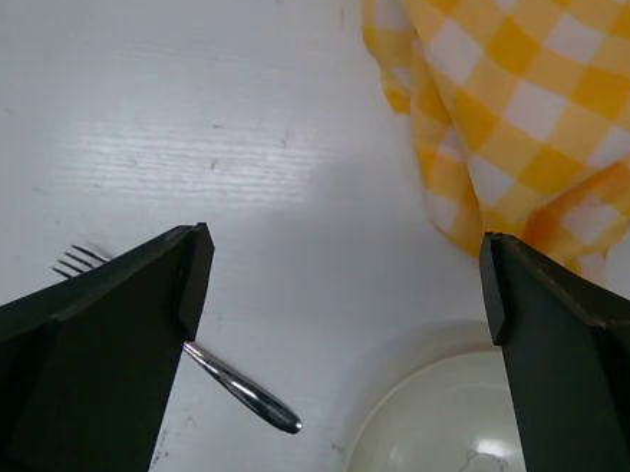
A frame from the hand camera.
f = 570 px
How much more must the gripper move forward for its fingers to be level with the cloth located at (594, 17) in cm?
18.5 cm

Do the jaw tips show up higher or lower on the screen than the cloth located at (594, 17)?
lower

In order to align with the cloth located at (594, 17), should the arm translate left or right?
right

